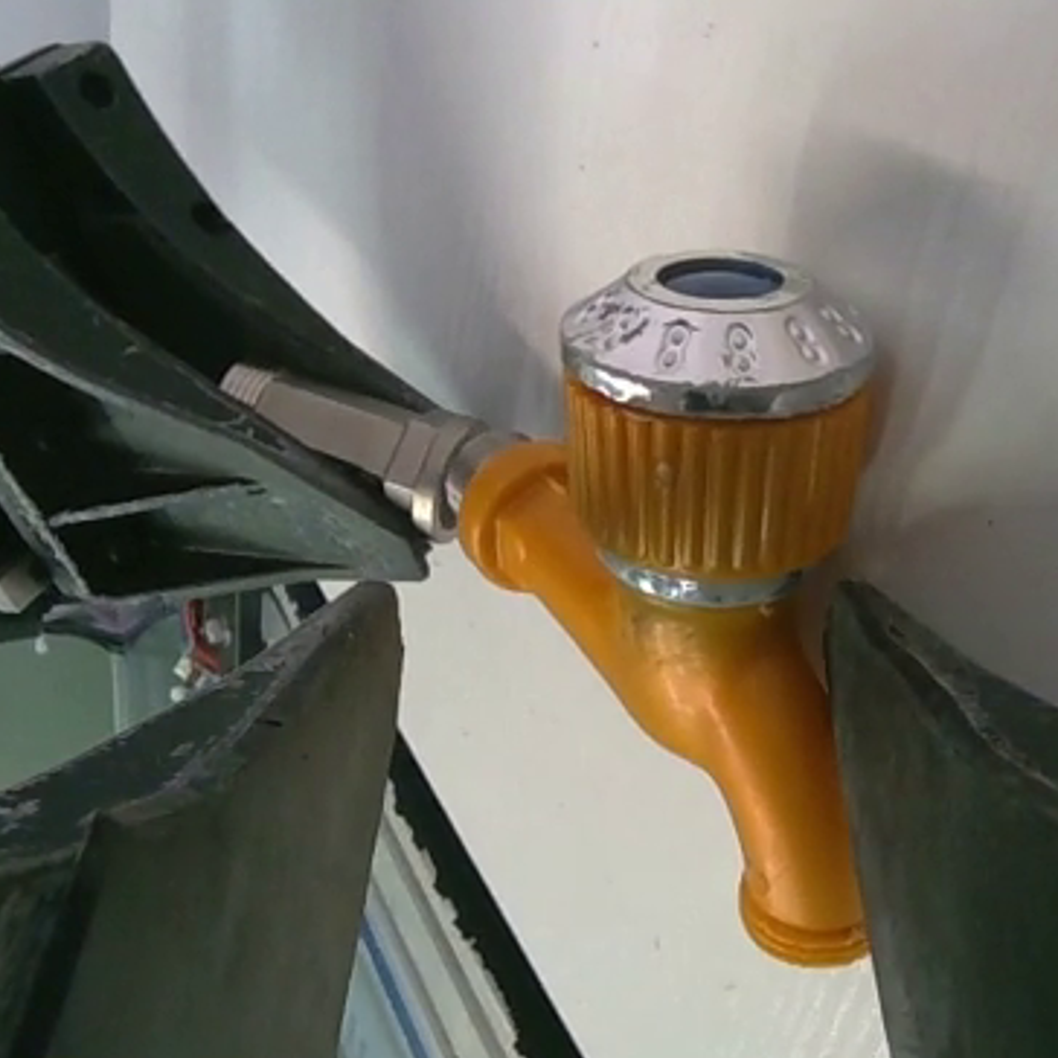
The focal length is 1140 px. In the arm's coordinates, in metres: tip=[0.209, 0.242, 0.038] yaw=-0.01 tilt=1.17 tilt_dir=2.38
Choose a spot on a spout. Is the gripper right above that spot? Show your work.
Spout: at (722, 690)
Going straight down, the gripper lands at: (624, 599)
Gap right in the image ≈ 0.013 m
Gap up in the image ≈ -0.010 m
Image right, in the arm's axes = (cos(yaw), sin(yaw)) = (cos(-0.01), sin(-0.01)) = (1.000, -0.010)
Image up, in the arm's axes = (-sin(yaw), cos(yaw)) = (0.010, 1.000)
Move = gap right * image right + gap up * image up = 0.013 * (1.000, -0.010) + (-0.010) * (0.010, 1.000) = (0.013, -0.010) m
New position = tip + move = (0.209, 0.242) + (0.013, -0.010) = (0.222, 0.232) m
Length of the move = sqrt(0.013^2 + (-0.010)^2) = 0.016 m
Lined up (within 0.02 m)? 0.016 < 0.02, so yes
